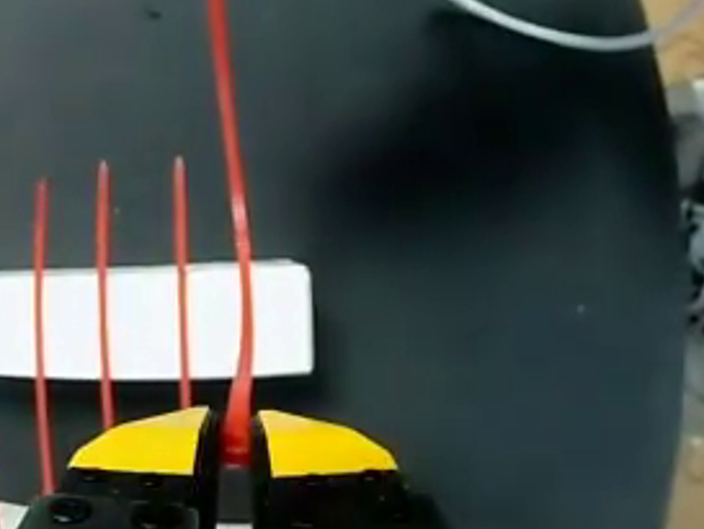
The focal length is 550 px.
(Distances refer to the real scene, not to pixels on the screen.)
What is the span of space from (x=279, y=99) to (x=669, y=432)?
1.678 feet

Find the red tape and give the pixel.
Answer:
[212, 6]

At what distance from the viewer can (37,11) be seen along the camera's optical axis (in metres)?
0.370

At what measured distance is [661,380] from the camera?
19.08 inches

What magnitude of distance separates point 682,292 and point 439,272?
0.903 feet

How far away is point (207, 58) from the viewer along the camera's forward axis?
0.399 metres

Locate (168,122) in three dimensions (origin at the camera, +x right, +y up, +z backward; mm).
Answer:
(-141, 109, -396)

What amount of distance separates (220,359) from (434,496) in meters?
0.256

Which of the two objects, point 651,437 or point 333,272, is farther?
point 651,437

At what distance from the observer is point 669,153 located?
479mm

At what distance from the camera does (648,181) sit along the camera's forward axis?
474 mm

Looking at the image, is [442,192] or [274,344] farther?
[442,192]

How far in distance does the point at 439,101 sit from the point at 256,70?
0.152 meters

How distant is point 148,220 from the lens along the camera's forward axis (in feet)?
1.300

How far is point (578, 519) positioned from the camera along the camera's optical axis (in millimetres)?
475

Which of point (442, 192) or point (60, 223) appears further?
point (442, 192)

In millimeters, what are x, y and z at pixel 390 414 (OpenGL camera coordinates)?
(34, -122, -435)

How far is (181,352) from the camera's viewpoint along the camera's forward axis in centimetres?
29.8
